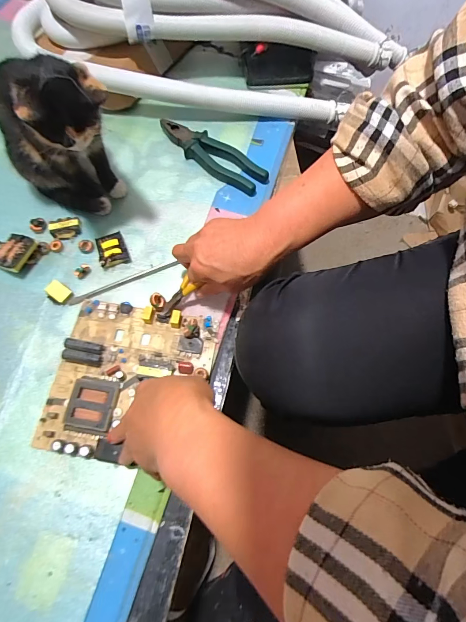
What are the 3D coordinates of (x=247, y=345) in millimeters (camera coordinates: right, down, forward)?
(12, 28, 287)

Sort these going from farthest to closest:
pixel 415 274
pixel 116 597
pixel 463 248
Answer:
pixel 116 597
pixel 415 274
pixel 463 248

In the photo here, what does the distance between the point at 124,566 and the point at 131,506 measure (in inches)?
2.06

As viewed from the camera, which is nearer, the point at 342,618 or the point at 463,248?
the point at 342,618

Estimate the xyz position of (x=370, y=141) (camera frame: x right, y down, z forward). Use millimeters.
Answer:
(117, -144, 294)

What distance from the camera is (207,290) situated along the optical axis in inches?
16.51

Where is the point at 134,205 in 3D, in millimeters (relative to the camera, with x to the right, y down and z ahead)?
(-147, -158, 514)

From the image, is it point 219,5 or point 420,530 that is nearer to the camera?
point 420,530

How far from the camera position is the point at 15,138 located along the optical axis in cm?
41.0

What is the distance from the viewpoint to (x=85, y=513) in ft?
1.18

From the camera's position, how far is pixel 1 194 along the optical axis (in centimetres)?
53.3

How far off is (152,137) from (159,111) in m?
0.06

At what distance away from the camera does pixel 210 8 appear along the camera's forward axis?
521 mm

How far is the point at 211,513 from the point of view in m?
0.20

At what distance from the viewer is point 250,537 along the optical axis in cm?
17.7

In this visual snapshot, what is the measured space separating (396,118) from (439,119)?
3.2 centimetres

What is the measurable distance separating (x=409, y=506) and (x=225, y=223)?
0.30 metres

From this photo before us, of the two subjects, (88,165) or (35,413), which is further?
(88,165)

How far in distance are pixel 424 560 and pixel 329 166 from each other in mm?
301

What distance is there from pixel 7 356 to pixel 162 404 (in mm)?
287

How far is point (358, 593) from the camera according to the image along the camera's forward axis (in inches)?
5.60

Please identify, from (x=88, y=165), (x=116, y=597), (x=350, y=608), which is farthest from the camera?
(x=88, y=165)

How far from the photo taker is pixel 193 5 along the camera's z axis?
1.690 feet
